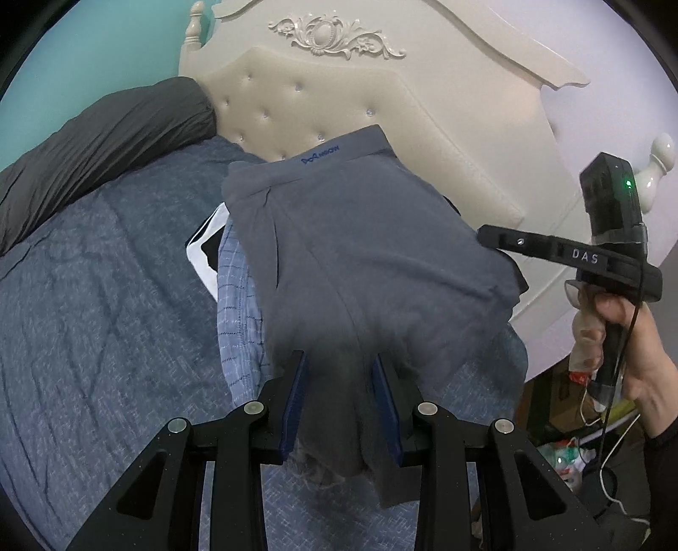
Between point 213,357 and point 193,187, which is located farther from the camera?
point 193,187

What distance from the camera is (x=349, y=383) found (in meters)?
0.119

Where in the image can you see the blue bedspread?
[106,318]

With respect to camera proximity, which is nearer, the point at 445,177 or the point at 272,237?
the point at 272,237

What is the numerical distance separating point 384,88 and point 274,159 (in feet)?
1.105

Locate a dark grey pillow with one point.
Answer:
(98,144)

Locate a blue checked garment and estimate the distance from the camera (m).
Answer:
(237, 305), 0.143 m

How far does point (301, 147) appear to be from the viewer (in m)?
0.514

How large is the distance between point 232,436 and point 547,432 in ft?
4.410

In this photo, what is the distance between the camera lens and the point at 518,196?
354mm

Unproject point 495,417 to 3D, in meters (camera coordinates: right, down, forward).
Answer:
(0.269, 0.216, 0.365)

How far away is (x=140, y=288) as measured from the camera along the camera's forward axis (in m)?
0.363

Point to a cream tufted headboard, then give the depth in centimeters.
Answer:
(339, 106), 40.7 centimeters

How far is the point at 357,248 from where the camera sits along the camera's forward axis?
16.4 cm

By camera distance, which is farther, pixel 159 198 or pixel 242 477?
pixel 159 198

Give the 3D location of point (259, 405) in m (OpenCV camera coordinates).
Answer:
(-0.025, 0.036, 0.076)

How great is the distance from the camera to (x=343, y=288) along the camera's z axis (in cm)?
14.6

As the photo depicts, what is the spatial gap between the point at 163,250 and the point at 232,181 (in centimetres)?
33.7

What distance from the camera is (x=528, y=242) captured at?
0.153m

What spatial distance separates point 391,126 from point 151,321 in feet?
1.652

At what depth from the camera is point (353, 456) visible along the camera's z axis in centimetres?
10.3
